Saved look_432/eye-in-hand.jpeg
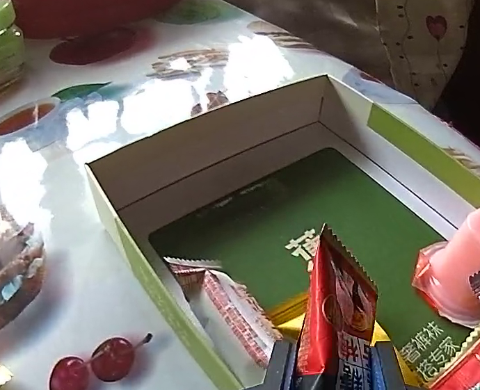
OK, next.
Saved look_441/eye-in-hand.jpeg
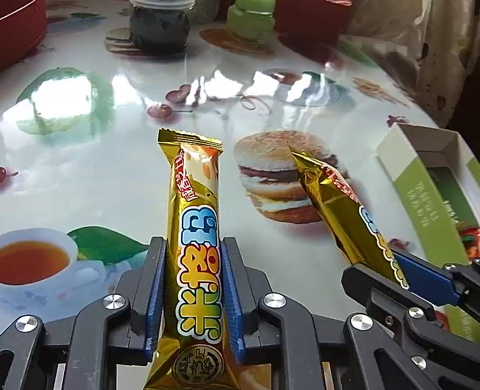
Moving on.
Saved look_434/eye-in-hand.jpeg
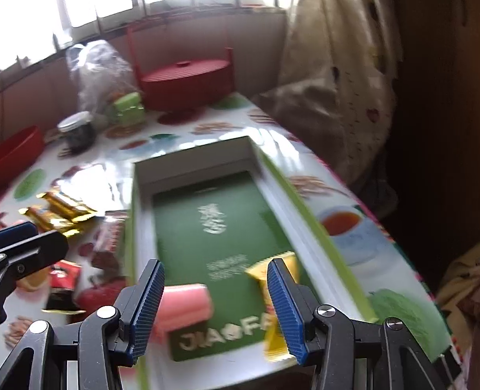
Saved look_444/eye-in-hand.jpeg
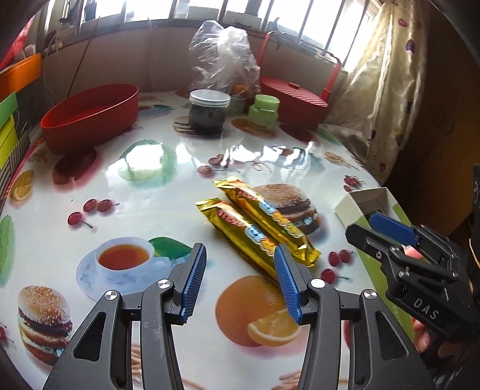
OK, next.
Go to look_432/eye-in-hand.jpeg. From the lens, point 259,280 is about 18.2 centimeters away.
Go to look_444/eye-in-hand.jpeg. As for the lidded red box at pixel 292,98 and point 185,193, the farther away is the lidded red box at pixel 292,98.
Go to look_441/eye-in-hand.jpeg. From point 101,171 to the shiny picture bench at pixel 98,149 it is 2.0 centimeters.
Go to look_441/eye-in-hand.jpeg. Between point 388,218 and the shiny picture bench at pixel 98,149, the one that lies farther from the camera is point 388,218.
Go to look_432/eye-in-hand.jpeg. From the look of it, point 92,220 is 21.0 centimeters from the camera.
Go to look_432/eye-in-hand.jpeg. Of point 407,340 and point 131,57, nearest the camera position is point 407,340.
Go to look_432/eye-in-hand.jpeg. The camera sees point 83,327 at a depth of 16.8 centimeters.
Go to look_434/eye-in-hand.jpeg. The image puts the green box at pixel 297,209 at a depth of 21.4 centimeters.
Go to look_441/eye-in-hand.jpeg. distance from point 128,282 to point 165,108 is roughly 15.9 centimeters
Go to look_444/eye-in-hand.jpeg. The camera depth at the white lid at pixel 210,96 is 27.3 centimeters.
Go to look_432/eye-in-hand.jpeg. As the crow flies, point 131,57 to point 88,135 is 10.6 centimeters.
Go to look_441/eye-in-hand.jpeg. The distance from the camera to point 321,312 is 15.3 centimeters.
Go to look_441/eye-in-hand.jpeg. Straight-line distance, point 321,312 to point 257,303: 8.7 centimeters.
